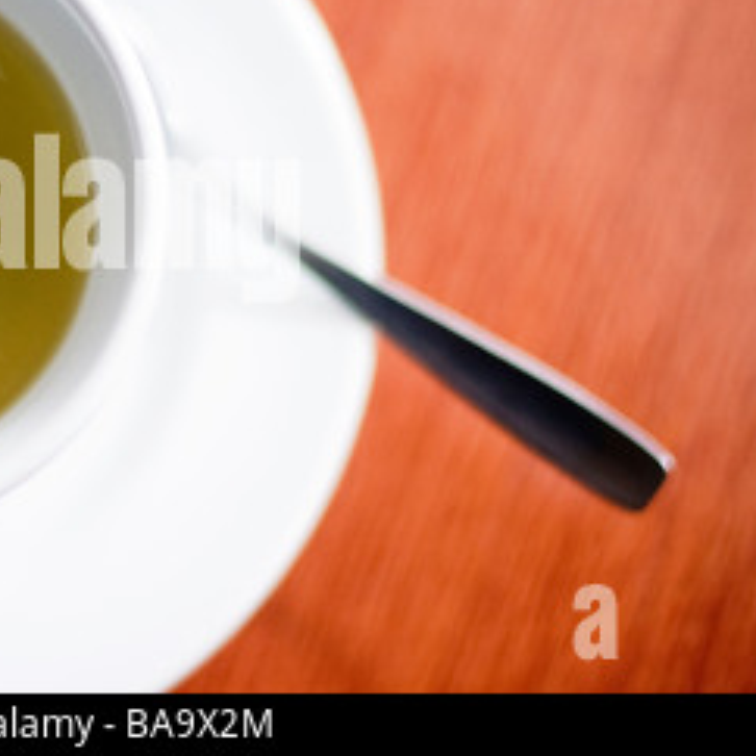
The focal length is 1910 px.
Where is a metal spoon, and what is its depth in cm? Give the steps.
Position in the image: (479, 367)
Endpoints: (135, 42), (654, 492)
Apparent size = √((654 − 135)² + (492 − 42)²) = 687 px
Real size ≈ 10.7 cm
Depth = focal length × real size / apparent size = 1910 × 10.7 / 687 = 29.7 cm
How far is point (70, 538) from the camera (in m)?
0.298
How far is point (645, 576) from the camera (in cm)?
34.3
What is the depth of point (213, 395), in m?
0.300
